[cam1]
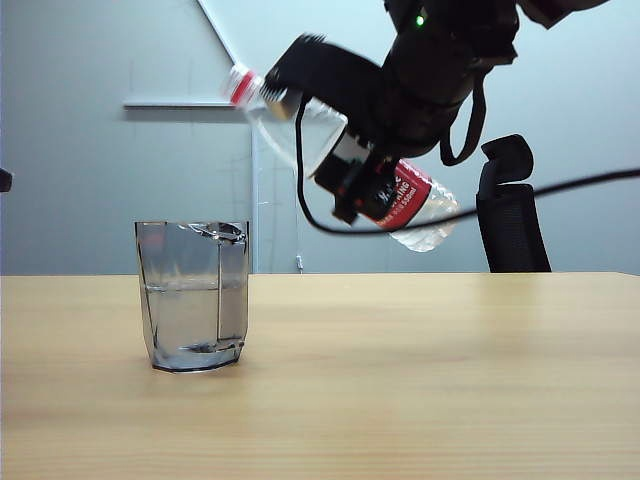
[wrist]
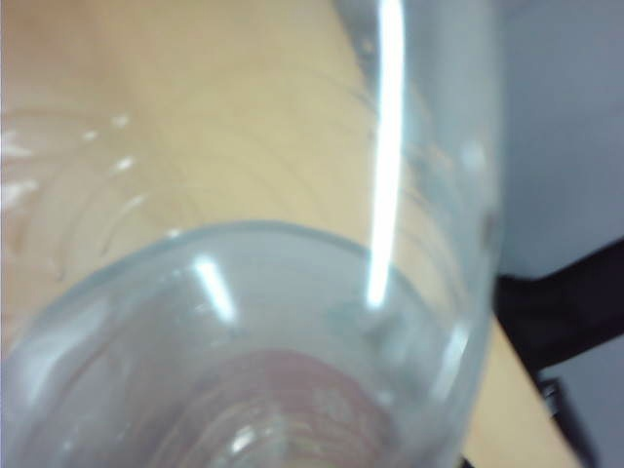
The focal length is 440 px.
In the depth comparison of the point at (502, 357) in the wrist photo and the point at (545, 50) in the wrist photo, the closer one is the point at (502, 357) in the wrist photo.
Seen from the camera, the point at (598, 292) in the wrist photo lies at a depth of 1.2 m.
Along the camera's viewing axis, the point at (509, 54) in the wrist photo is 1.5 m out.
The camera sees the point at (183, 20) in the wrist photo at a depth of 0.3 m.
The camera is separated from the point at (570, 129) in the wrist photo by 1.5 m.
